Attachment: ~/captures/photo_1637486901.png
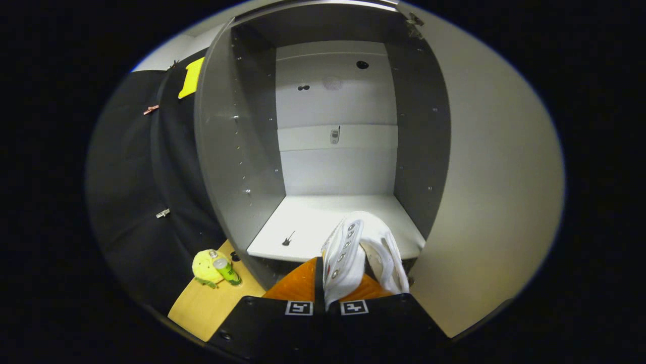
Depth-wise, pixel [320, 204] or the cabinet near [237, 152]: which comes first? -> The cabinet near [237, 152] is in front.
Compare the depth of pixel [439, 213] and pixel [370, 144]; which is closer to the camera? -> That would be pixel [439, 213].
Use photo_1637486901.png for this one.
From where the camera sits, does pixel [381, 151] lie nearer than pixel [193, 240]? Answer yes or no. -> yes
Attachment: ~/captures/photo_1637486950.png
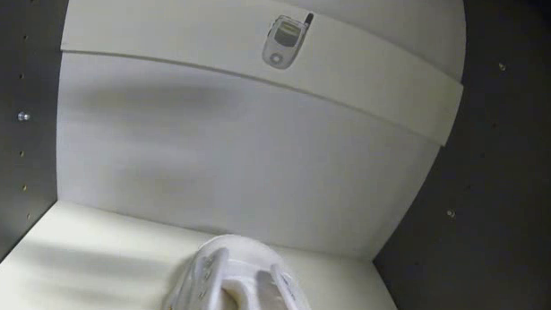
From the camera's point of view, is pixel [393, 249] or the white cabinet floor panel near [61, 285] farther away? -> pixel [393, 249]
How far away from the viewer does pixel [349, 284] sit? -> Roughly 0.244 meters.
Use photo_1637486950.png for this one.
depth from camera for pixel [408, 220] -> It's about 0.269 meters away.
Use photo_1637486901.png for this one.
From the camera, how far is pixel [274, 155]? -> Somewhere near 0.436 meters.
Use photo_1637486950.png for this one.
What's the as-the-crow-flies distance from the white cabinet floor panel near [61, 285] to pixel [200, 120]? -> It comes to 0.170 meters.
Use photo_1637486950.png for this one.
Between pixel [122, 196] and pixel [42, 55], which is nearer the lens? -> Pixel [42, 55], by the look of it.
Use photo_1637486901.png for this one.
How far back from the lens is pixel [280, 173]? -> Maybe 0.481 meters.
